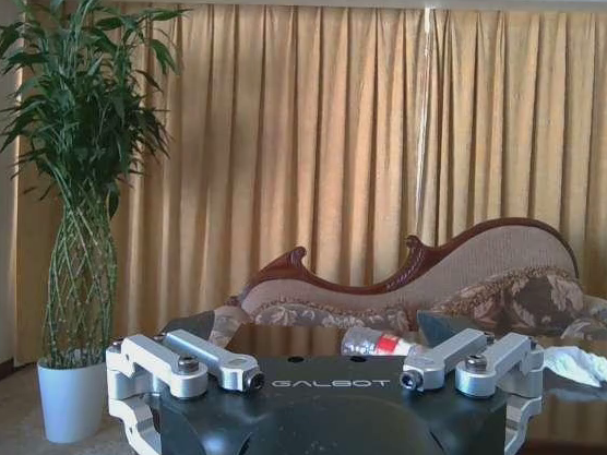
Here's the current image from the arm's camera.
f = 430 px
Prompt: What's the depth of the spot at pixel (321, 119) in this frame?
Response: Approx. 2.65 metres.

Prompt: Looking from the camera, how much further away is the spot at pixel (235, 280) than the spot at pixel (109, 122)?
Response: Approx. 0.78 metres.

Prompt: how far apart the spot at pixel (321, 119) and the spot at pixel (491, 26)
Response: Approx. 1.21 metres.

Prompt: Is the spot at pixel (188, 304) nearer the camera than the spot at pixel (73, 295) is?
Response: No.

Prompt: How far from the camera would you say the spot at pixel (491, 26) is?
Response: Approx. 2.65 metres.

Prompt: Guess how far the spot at pixel (234, 199) is from the lens.
Response: Approx. 2.68 metres.

Prompt: Estimate how far the spot at pixel (109, 122) lies from the spot at pixel (235, 280) in the physical scene.
Response: Approx. 1.21 metres.

Prompt: Give the 3D distance separating the spot at pixel (234, 199) and the spot at pixel (188, 304).
Response: Approx. 0.73 metres.

